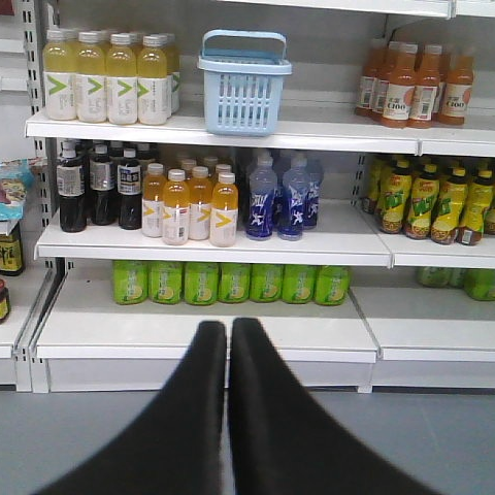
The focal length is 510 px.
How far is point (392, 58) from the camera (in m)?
1.27
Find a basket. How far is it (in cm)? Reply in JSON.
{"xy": [243, 80], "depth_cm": 105.8}
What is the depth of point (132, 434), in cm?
7.3
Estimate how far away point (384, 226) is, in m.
1.42
